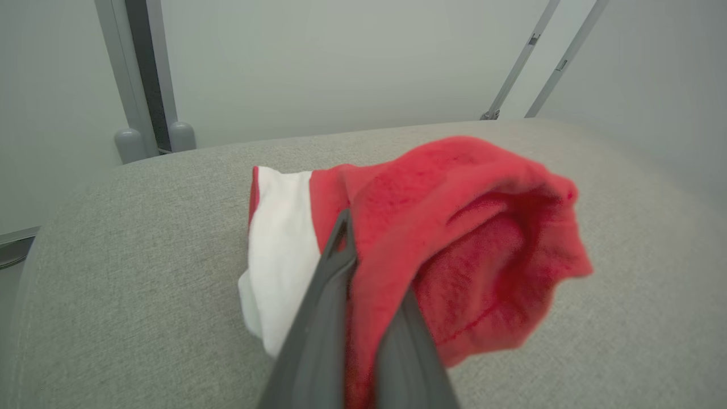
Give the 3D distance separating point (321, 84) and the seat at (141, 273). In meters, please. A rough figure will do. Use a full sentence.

Point (321, 84) and the seat at (141, 273) are 0.53 meters apart.

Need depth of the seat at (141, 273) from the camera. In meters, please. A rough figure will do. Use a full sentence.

Seen from the camera, the seat at (141, 273) lies at a depth of 0.17 meters.

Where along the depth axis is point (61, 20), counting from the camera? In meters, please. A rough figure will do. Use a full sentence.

In camera coordinates, point (61, 20) has a depth of 0.32 meters.

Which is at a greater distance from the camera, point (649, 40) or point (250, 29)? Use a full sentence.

Looking at point (649, 40) and point (250, 29), the one further back is point (649, 40).

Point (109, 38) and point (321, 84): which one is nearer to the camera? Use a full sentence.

Between point (109, 38) and point (321, 84), the lens is nearest to point (109, 38).

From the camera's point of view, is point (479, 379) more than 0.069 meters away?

Yes.

